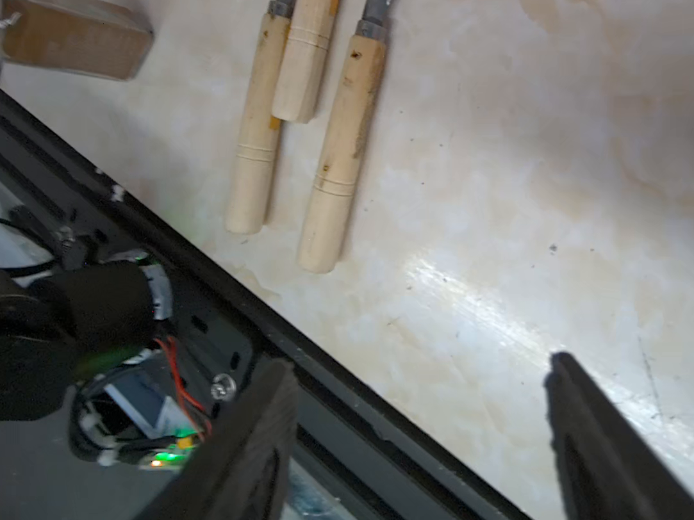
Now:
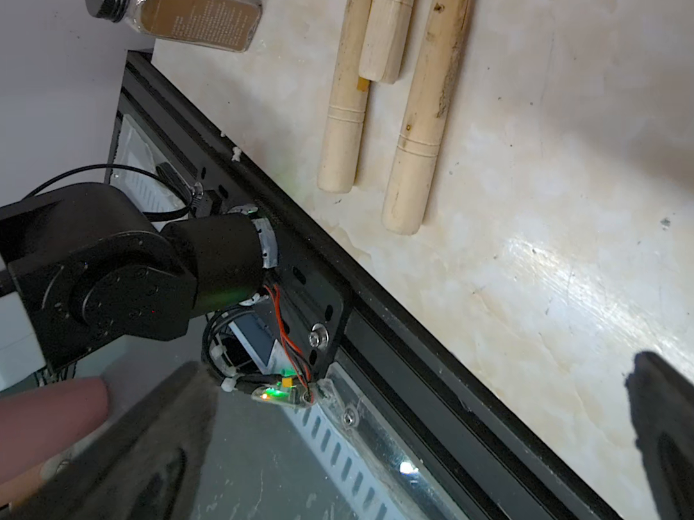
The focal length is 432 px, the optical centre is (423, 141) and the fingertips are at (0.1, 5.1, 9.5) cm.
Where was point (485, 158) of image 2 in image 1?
[399, 196]
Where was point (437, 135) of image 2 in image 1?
[354, 174]
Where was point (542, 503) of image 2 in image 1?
[456, 515]
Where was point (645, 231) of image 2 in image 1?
[537, 256]
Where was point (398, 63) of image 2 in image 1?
[312, 103]
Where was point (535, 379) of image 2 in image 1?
[447, 399]
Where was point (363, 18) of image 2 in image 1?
[277, 58]
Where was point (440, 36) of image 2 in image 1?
[357, 82]
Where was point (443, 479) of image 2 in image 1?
[360, 512]
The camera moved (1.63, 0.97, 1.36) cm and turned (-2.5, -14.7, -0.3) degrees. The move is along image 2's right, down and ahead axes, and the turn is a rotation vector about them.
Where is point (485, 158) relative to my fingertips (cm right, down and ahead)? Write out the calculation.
In image 1: (399, 196)
Lens distortion: small
With the camera's turn undone = (399, 196) rotated by (2.5, 14.7, 0.3) degrees = (511, 178)
Disparity in x = 511 − 485 = 26 px
Pixels from centre = 511 − 423 = 88 px
Depth = (focal length × move right − pixels from centre × move ahead) ÷ disparity = (432 × 1.63 − 88 × 1.36) ÷ 26 = (704.16 − 119.68) ÷ 26 = 584.48 ÷ 26 = 22.5 cm
Right of the camera = (x − centre x) × depth ÷ focal length = (485 − 423) × 22.5 ÷ 432 = 3.2 cm
Down from the camera = (y − centre y) × depth ÷ focal length = (158 − 141) × 22.5 ÷ 432 = 0.9 cm
Offset = (right, down, depth) − fingertips = (3.2, 0.9, 22.5) − (0.1, 5.1, 9.5) = (3.1, -4.2, 13.0) cm
Between the fingers? no
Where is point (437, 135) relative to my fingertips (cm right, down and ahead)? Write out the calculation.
In image 1: (354, 174)
Lens distortion: small
With the camera's turn undone = (354, 174) rotated by (2.5, 14.7, 0.3) degrees = (465, 155)
Disparity in x = 465 − 437 = 28 px
Pixels from centre = 465 − 423 = 42 px
Depth = (focal length × move right − pixels from centre × move ahead) ÷ disparity = (432 × 1.63 − 42 × 1.36) ÷ 28 = (704.16 − 57.12) ÷ 28 = 647.04 ÷ 28 = 23.1 cm
Right of the camera = (x − centre x) × depth ÷ focal length = (437 − 423) × 23.1 ÷ 432 = 0.7 cm
Down from the camera = (y − centre y) × depth ÷ focal length = (135 − 141) × 23.1 ÷ 432 = -0.3 cm
Offset = (right, down, depth) − fingertips = (0.7, -0.3, 23.1) − (0.1, 5.1, 9.5) = (0.6, -5.4, 13.6) cm
Between the fingers? no
